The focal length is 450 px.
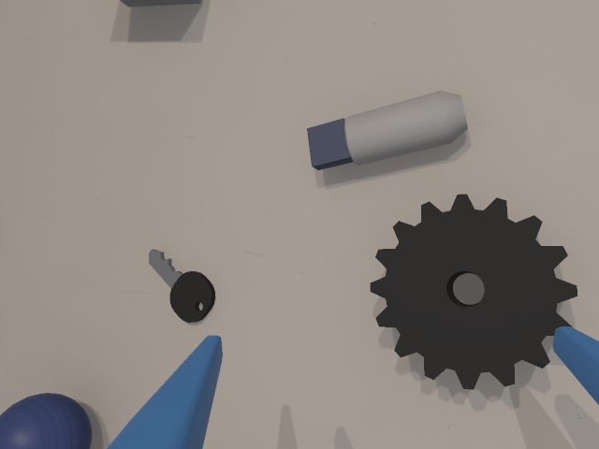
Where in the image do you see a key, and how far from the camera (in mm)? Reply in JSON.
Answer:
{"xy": [184, 289], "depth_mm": 191}

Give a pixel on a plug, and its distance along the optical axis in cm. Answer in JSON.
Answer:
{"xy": [388, 131], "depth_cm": 15.1}

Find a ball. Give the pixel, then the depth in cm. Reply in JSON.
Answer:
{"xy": [41, 425], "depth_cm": 17.7}

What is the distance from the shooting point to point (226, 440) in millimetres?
178

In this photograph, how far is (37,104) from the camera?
0.249 metres

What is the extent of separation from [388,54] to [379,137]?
40mm

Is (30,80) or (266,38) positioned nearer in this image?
(266,38)

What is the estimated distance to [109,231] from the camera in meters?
0.216

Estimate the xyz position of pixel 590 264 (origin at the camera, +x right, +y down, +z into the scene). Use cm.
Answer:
(8.8, 1.2, 13.7)

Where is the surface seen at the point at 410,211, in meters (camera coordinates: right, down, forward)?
(0.039, -0.005, 0.161)

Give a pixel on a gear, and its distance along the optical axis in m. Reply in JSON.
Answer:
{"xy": [503, 306], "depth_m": 0.126}

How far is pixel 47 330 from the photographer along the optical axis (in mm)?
224

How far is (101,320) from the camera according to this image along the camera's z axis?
0.211 m

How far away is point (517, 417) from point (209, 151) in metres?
0.153

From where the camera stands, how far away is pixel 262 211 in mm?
184

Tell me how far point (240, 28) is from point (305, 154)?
0.069 meters

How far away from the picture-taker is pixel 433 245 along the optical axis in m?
0.135

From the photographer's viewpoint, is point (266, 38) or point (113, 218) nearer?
point (266, 38)

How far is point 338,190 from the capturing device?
0.173 meters

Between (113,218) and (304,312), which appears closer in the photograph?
(304,312)

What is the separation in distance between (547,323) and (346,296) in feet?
0.218
